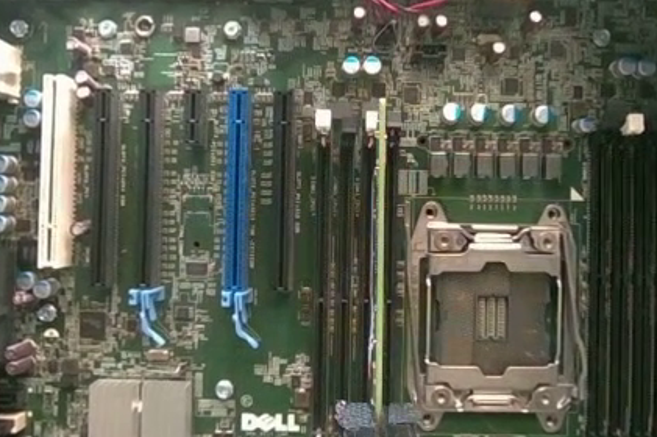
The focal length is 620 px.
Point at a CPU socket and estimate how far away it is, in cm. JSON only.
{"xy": [495, 344], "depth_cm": 27.8}
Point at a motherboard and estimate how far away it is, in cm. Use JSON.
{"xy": [287, 214], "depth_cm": 27.9}
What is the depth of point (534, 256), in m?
0.275
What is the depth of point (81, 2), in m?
0.286
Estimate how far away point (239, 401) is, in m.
0.280
